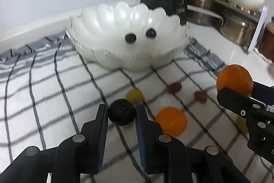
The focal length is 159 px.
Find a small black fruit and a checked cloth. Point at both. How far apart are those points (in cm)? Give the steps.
Small black fruit: at (122, 115), depth ≈ 11.9 cm
Checked cloth: at (20, 99), depth ≈ 25.5 cm
Difference across the image ≈ 19.5 cm
Depth difference = 25.5 - 11.9 = 13.6 cm
Total distance = sqrt(difference across the image^2 + depth difference^2) = sqrt(19.5^2 + 13.6^2) = 23.8 cm
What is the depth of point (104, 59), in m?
0.270
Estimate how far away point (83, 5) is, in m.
0.462
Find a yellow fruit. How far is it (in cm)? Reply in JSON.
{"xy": [134, 95], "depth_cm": 25.3}
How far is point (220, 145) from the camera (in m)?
0.192
